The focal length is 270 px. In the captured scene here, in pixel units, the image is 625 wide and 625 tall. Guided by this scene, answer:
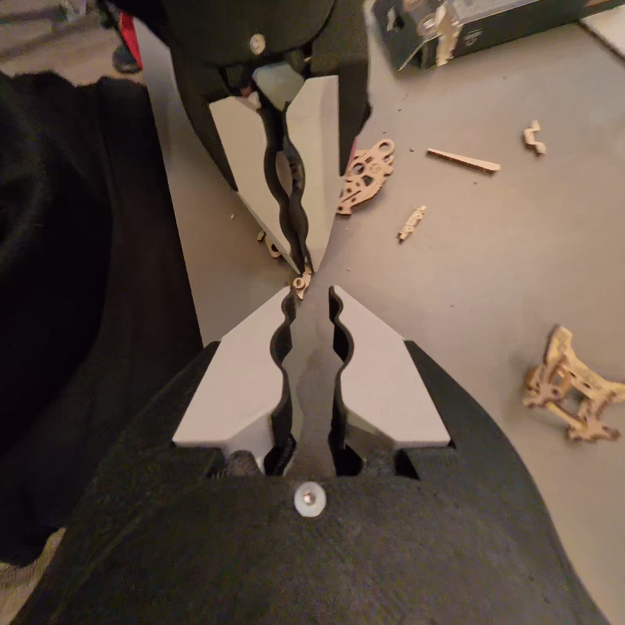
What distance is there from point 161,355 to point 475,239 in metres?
0.237

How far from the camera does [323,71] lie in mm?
118

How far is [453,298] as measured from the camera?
6.88 inches

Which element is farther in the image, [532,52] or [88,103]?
[88,103]

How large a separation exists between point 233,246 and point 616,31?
36.8 centimetres

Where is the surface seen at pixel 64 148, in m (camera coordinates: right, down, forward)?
(-0.176, -0.117, 0.191)

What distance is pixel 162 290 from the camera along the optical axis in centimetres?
20.5

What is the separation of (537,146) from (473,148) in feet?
0.143

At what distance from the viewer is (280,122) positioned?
0.158 meters

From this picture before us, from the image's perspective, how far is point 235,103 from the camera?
5.12 inches

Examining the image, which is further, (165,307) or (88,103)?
(88,103)

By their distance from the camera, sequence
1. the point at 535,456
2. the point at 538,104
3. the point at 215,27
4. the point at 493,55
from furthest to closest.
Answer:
the point at 493,55
the point at 538,104
the point at 535,456
the point at 215,27

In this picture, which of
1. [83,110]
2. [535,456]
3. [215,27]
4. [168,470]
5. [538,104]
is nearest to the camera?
[168,470]

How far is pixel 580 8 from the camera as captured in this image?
0.226m

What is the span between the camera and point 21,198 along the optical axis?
14.3 centimetres

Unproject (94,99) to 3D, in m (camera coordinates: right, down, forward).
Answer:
(-0.225, -0.221, 0.279)

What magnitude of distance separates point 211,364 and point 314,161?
4.49 inches

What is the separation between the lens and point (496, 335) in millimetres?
164

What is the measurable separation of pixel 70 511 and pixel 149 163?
11.14 inches

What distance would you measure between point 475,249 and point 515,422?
11.1 centimetres

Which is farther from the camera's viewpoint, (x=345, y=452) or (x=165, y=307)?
(x=165, y=307)

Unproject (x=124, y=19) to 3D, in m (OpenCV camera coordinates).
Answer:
(-0.831, -1.304, 1.198)

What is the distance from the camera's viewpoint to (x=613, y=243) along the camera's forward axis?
0.174 meters
